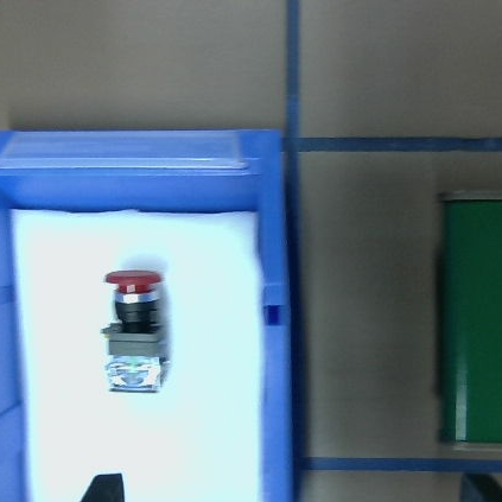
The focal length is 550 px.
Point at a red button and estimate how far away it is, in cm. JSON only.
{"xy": [131, 281], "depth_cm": 34.2}
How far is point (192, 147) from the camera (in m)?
0.342
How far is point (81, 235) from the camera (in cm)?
37.7
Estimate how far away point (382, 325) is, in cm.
40.7
